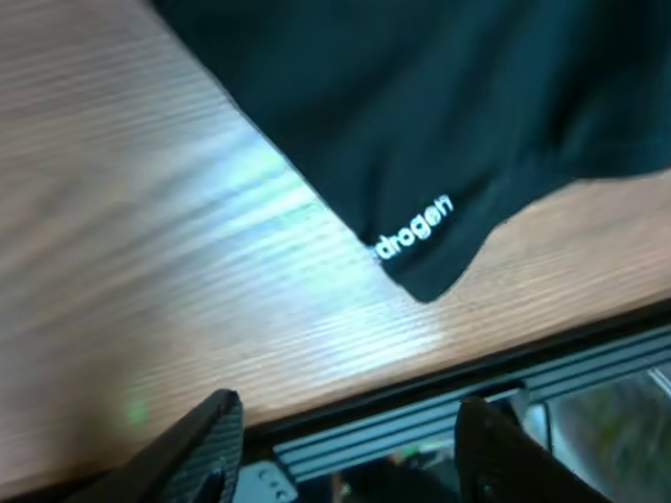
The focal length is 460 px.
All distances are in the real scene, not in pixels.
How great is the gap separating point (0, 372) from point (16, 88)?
154 mm

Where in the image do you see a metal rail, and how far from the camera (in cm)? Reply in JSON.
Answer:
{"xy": [575, 377], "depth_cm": 31.0}

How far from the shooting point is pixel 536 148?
198 millimetres

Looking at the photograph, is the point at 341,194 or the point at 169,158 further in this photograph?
the point at 341,194

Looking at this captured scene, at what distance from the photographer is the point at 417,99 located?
16.9 cm

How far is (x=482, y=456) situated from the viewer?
0.08 m

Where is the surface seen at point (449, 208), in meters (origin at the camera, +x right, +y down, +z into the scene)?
(0.051, -0.019, 0.202)

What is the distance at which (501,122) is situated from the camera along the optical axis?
184 millimetres

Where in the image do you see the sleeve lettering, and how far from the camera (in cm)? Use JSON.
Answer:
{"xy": [410, 232], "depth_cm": 20.3}

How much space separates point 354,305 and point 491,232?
0.268ft

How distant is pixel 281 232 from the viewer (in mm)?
207

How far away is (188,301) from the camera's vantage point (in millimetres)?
224

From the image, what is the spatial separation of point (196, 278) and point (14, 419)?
0.15 meters

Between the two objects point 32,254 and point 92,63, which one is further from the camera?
point 32,254

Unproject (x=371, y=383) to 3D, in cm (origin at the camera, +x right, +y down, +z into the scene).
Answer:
(2.4, 8.8, 30.3)

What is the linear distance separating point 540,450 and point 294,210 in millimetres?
150

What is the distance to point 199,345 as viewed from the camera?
0.809 feet

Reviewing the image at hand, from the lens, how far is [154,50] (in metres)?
0.15

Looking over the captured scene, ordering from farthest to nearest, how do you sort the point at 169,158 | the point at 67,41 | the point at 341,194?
the point at 341,194, the point at 169,158, the point at 67,41
